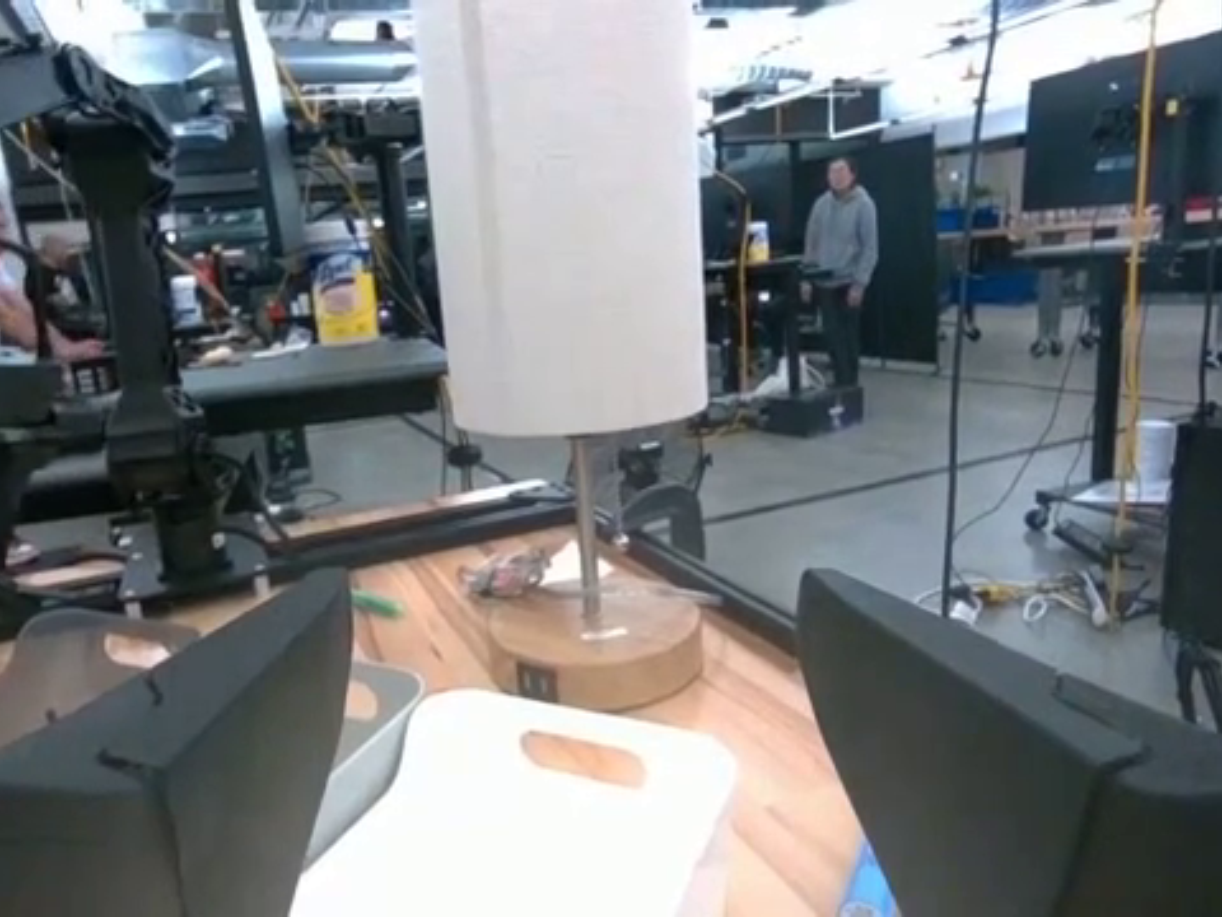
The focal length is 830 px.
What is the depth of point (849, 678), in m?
0.09
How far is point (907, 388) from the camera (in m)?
5.44
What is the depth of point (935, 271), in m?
4.40
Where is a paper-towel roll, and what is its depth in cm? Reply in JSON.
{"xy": [556, 77], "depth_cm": 38.7}
